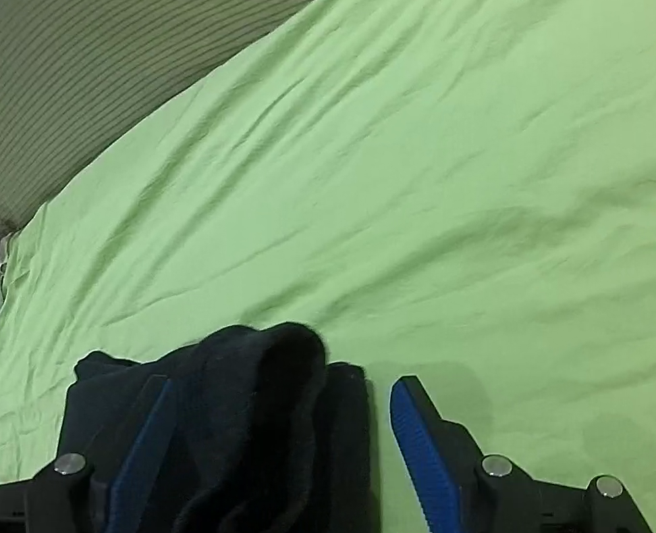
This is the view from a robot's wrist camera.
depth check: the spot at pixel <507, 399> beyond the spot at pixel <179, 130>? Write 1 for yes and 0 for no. 0
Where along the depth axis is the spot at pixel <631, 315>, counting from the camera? It's roughly 0.158 m from the lens.
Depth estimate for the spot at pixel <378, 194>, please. Somewhere near 0.273 m.
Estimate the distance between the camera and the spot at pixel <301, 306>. That's 0.272 m.
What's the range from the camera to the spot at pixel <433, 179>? That's 0.250 m.
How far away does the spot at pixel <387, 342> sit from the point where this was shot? About 0.227 m.
